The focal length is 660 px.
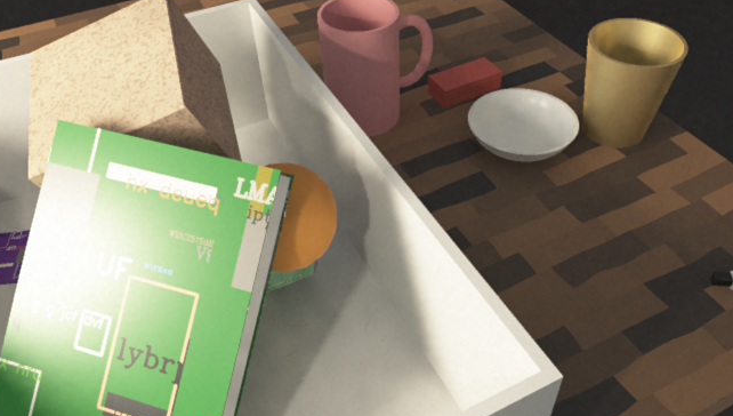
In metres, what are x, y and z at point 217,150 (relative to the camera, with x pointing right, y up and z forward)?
(-0.091, 0.035, 0.400)

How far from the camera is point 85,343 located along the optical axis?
350mm

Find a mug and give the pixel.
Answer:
(368, 57)

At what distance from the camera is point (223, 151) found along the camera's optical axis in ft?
1.320

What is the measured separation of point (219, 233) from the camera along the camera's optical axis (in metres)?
0.338

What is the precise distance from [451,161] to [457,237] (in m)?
0.089

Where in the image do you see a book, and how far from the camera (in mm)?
(133,313), 345 mm

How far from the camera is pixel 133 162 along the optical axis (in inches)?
13.80

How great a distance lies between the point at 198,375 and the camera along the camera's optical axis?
1.101ft

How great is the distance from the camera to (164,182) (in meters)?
0.346

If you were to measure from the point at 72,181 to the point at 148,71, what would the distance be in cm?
8.0

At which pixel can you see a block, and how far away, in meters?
(464, 82), 0.619 meters

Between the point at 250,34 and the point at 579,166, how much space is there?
30.1 cm

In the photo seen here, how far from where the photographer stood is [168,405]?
338 millimetres

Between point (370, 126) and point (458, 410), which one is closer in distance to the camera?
point (458, 410)

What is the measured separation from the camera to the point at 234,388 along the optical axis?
0.345m

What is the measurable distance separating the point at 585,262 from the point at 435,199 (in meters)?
0.127

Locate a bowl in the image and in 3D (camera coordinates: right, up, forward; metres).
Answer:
[523,124], at (0.143, 0.077, 0.595)

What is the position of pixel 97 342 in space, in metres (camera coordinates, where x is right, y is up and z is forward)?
(-0.142, -0.071, 0.349)

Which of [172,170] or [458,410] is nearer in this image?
[172,170]

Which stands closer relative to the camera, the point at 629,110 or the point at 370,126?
the point at 629,110
